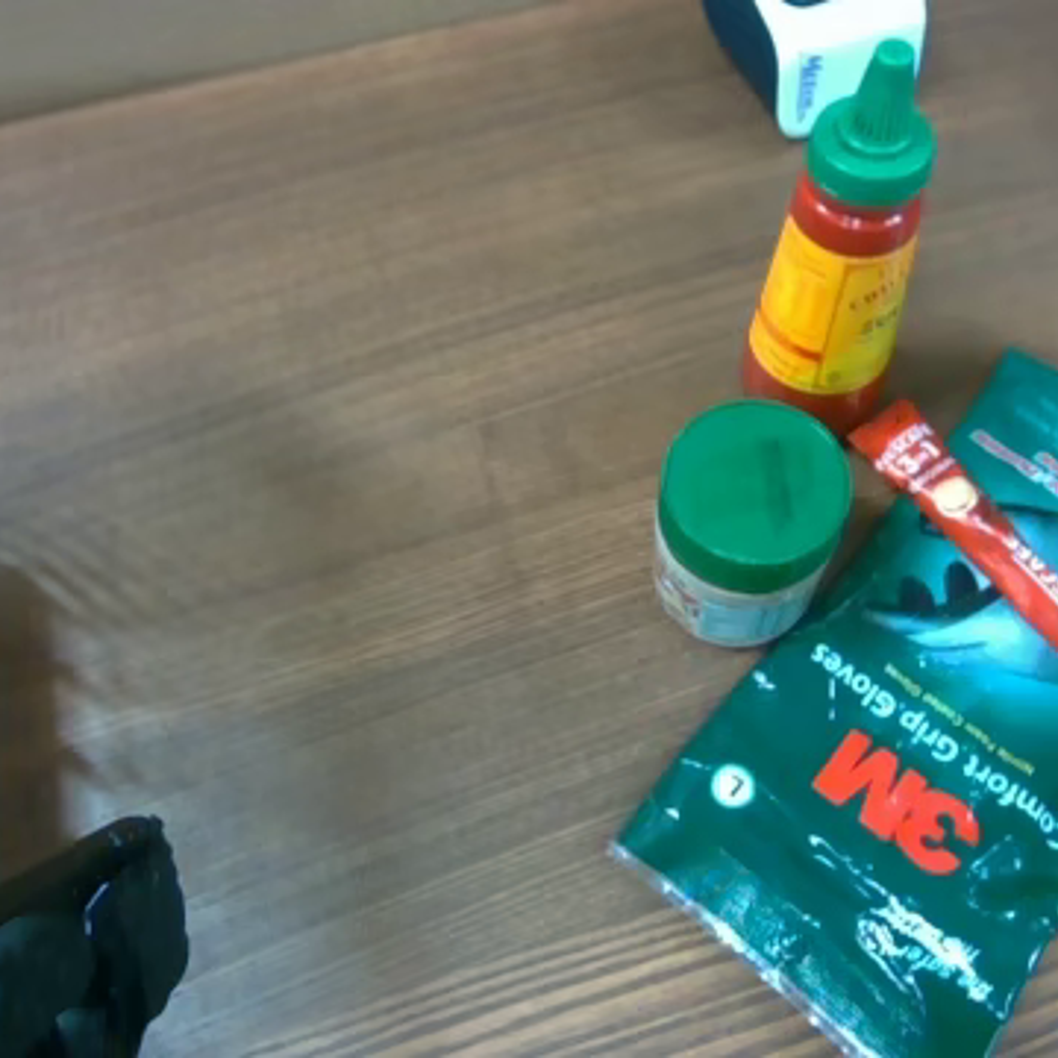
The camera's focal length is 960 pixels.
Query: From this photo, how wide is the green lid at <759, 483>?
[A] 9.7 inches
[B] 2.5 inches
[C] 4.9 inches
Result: [B]
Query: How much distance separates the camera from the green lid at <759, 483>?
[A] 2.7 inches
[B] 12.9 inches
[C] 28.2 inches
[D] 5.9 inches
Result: [B]
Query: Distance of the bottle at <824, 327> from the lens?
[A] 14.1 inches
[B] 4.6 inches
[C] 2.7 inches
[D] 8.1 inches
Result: [A]
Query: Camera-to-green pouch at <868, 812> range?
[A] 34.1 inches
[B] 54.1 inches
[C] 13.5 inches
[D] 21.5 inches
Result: [C]
